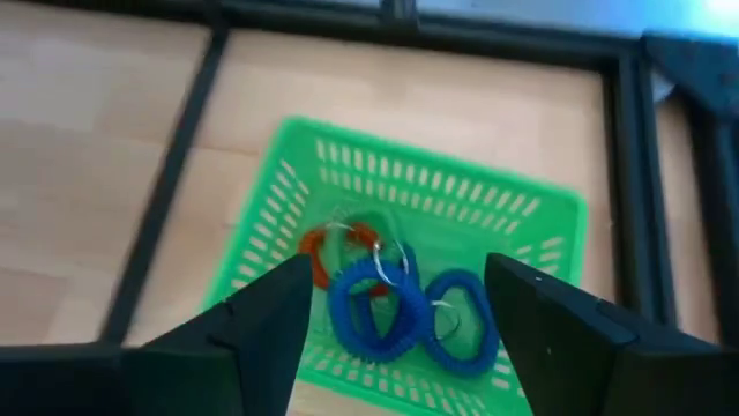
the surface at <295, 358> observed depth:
88 mm
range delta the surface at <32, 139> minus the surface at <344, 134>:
63 mm
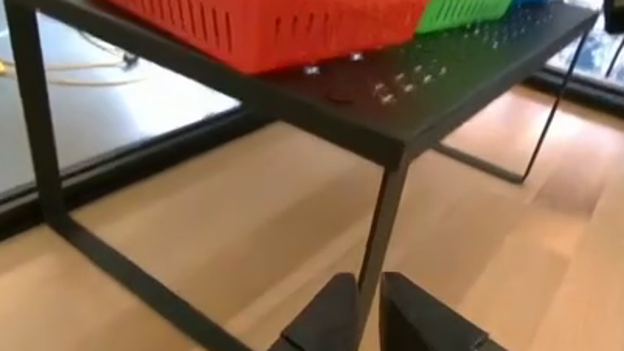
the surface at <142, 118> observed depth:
2311 mm
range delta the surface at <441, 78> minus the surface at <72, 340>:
-55 mm
